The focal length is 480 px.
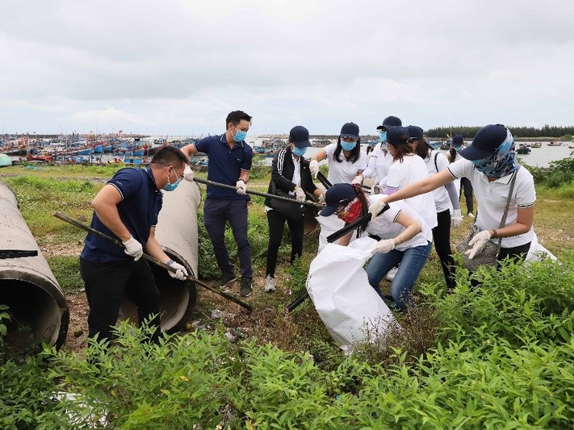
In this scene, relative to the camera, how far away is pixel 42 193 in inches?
405

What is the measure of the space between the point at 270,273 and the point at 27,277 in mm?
2498

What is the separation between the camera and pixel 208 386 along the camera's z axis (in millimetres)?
1929

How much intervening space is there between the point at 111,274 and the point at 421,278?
129 inches

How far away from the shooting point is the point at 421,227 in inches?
144

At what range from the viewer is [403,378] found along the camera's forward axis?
1.94 m

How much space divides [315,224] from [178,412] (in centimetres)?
534

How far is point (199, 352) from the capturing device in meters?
2.11

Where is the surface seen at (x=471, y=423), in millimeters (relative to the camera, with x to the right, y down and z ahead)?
(591, 669, 1534)

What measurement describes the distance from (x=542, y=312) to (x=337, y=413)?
1481 mm

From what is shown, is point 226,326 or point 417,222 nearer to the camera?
point 417,222

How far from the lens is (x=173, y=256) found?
380 centimetres

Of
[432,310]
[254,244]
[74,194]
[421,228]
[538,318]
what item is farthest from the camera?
[74,194]

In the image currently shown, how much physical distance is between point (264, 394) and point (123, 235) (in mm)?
1494

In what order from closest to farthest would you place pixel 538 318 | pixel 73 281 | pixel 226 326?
1. pixel 538 318
2. pixel 226 326
3. pixel 73 281

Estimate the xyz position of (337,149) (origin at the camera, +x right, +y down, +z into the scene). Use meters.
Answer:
(0.58, -0.74, 5.41)

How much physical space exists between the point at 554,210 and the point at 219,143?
809 centimetres

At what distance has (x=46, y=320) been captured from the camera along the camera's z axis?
352 cm

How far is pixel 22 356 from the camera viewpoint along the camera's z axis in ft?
10.6

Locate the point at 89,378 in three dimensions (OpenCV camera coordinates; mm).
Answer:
(-857, 710, 2043)

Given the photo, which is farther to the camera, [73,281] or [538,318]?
[73,281]

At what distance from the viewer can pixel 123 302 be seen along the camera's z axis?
415cm

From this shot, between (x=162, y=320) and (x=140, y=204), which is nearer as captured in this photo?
(x=140, y=204)
